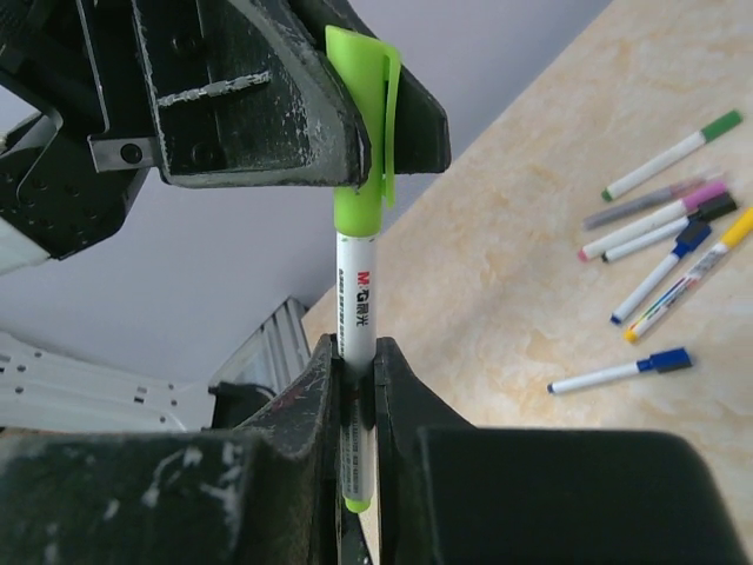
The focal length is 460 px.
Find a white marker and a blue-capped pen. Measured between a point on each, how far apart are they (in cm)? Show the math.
White marker: pixel (686, 205), depth ≈ 37.7 cm
Blue-capped pen: pixel (697, 232), depth ≈ 35.9 cm
Gap in the image plane ≈ 2.5 cm
Depth gap = 37.7 − 35.9 = 1.8 cm
Straight-line distance = √(gap in the image plane² + depth gap²) = √(2.5² + 1.8²) = 3.1 cm
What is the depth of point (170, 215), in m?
0.645
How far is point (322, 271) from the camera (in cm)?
76.5
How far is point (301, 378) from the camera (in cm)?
10.9
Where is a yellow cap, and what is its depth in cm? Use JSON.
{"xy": [741, 228], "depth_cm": 34.0}
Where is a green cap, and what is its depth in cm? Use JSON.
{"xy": [367, 64], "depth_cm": 8.7}
